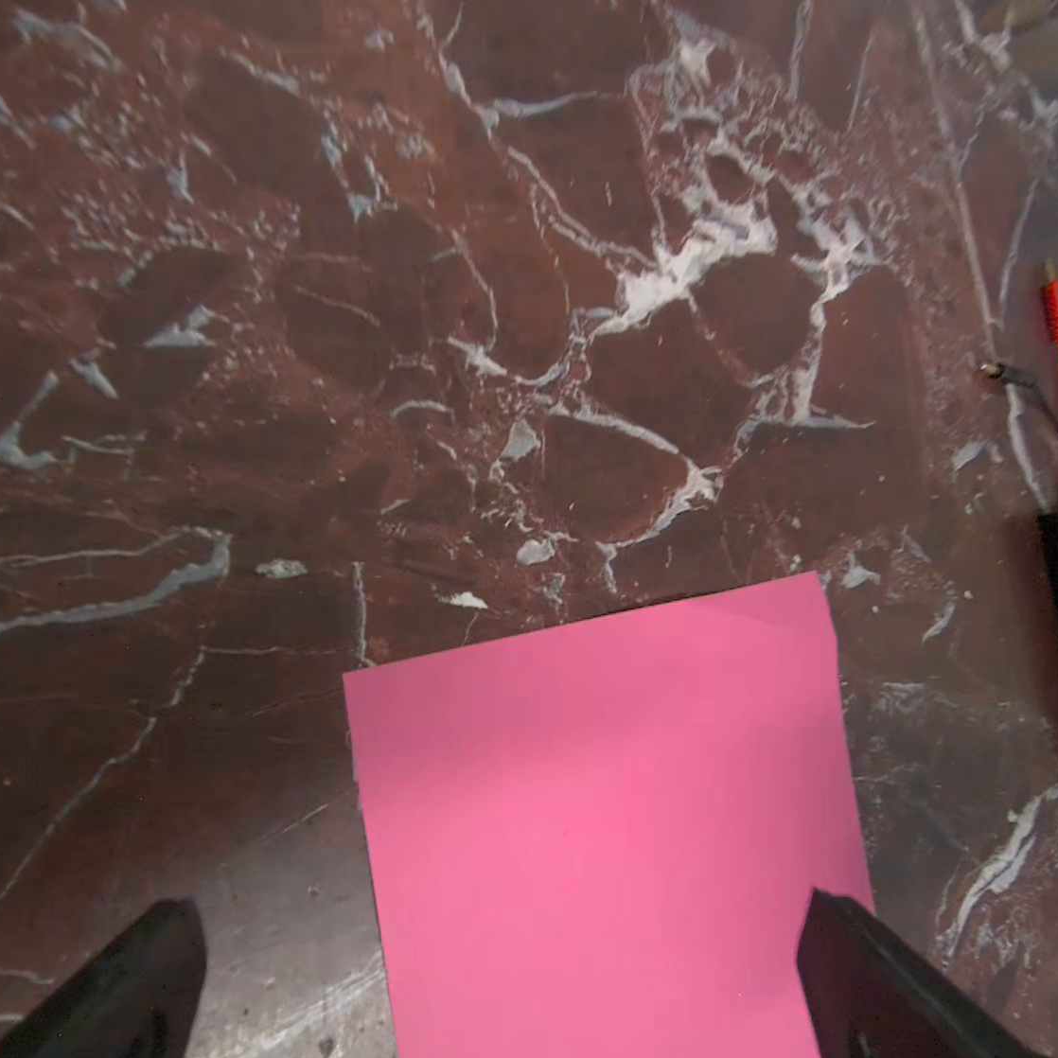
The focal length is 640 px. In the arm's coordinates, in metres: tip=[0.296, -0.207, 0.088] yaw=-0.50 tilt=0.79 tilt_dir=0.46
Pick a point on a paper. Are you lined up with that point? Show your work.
Paper: pixel (607, 835)
Where the gripper would land if lowered vertically: (351, 823)
Offset right in the image ~ 0.079 m
Offset up in the image ~ -0.011 m
Image right, in the arm's axes = (cos(yaw), sin(yaw)) = (cos(-0.50), sin(-0.50)) = (0.878, -0.479)
Image up, in the arm's axes = (-sin(yaw), cos(yaw)) = (0.479, 0.878)
Move = offset right * image right + offset up * image up = 0.079 * (0.878, -0.479) + (-0.011) * (0.479, 0.878) = (0.064, -0.047) m
Target = tip + move = (0.296, -0.207) + (0.064, -0.047) = (0.360, -0.254) m
Length of the move = sqrt(0.064**2 + (-0.047)**2) = 0.079 m
Lined up (within 0.02 m)? 0.079 >= 0.02, so no
